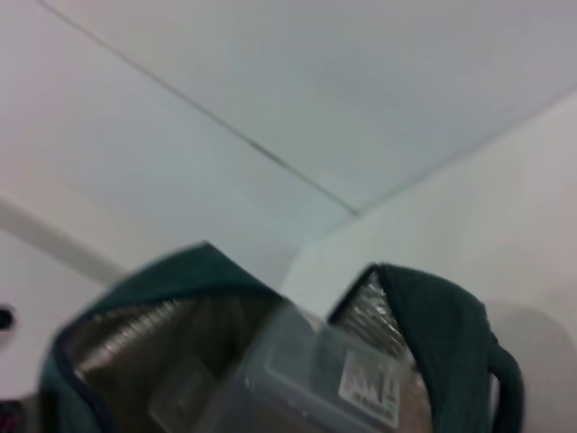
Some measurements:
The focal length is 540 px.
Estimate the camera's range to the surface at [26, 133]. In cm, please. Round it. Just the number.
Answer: 73
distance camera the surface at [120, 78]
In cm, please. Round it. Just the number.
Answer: 55
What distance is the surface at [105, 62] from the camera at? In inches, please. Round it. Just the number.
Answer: 21
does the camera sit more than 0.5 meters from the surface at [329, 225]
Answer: yes
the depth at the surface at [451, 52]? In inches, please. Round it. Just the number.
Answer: 15
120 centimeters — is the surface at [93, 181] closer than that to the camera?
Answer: yes
